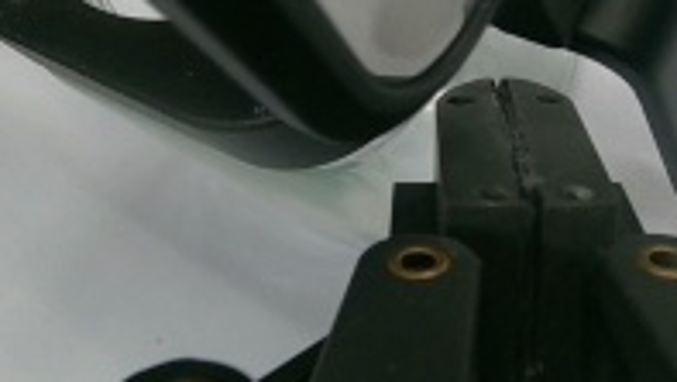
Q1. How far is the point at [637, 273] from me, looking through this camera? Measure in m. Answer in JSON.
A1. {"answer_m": 0.066}

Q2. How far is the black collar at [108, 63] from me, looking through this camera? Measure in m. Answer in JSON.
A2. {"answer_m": 0.090}

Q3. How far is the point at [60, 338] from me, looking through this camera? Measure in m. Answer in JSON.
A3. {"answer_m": 0.186}

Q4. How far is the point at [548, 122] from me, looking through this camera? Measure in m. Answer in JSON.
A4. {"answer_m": 0.092}

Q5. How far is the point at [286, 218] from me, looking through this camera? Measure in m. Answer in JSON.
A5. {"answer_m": 0.171}

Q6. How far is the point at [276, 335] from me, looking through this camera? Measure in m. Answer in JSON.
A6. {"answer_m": 0.164}

